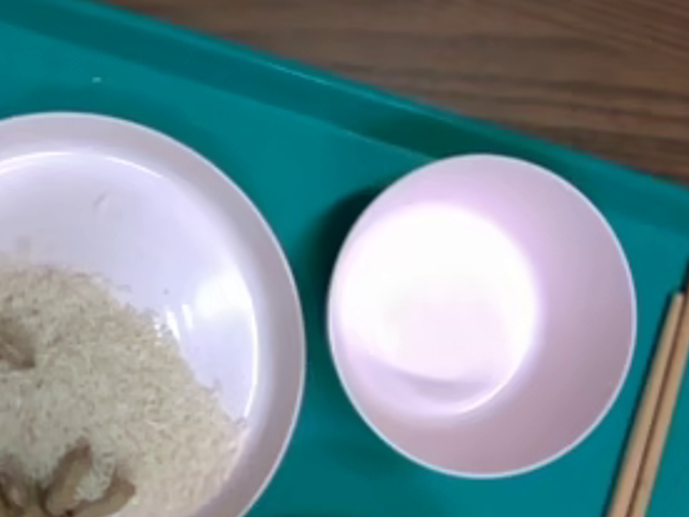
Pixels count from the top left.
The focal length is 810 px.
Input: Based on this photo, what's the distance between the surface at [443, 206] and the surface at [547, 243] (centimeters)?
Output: 4.4 centimetres
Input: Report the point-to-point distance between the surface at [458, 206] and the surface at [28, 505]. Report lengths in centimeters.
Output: 20.7 centimetres
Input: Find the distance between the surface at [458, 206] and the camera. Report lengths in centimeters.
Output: 34.5 centimetres
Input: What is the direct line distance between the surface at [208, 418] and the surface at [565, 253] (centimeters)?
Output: 15.6 centimetres
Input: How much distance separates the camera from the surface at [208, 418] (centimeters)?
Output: 32.3 centimetres
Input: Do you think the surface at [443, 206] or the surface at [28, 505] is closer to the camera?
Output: the surface at [28, 505]
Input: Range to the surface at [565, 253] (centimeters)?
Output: 34.5 centimetres
